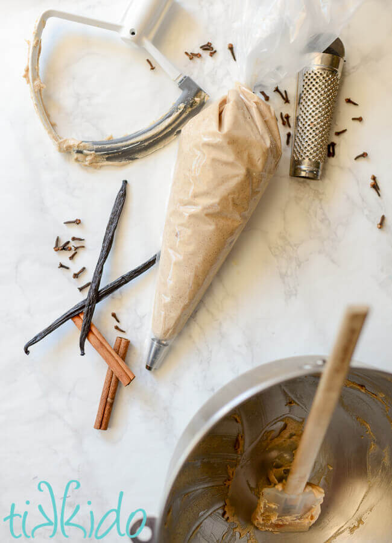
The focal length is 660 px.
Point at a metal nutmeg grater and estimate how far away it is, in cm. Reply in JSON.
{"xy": [315, 111], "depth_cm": 57.8}
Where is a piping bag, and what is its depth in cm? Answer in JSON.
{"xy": [208, 204], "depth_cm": 55.1}
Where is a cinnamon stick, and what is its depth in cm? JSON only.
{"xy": [110, 388], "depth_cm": 60.6}
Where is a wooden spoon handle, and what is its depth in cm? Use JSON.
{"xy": [326, 399], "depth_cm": 44.1}
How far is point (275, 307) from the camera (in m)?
0.608
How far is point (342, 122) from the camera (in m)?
0.602
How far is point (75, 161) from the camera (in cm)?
61.0
